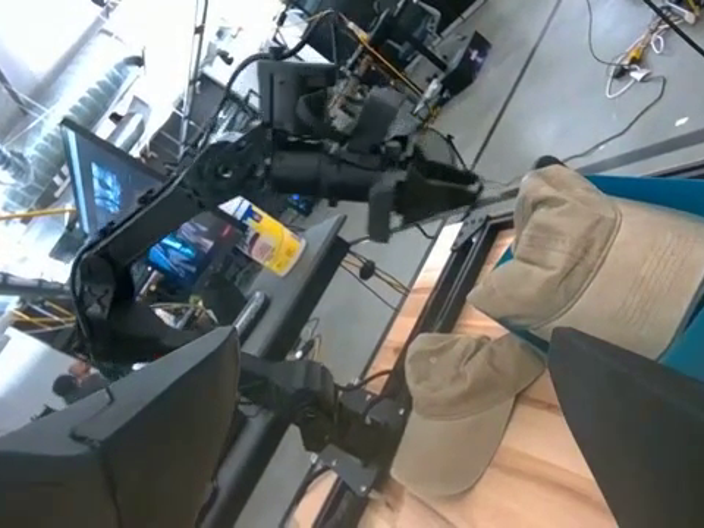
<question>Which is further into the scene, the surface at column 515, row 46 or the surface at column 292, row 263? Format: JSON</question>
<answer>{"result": "surface at column 515, row 46"}</answer>
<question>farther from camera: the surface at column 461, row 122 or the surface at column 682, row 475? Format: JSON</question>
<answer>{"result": "surface at column 461, row 122"}</answer>
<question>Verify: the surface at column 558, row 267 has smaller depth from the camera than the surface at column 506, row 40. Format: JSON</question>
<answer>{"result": true}</answer>
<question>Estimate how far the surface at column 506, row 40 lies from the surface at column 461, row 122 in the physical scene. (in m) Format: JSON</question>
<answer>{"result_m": 0.94}</answer>
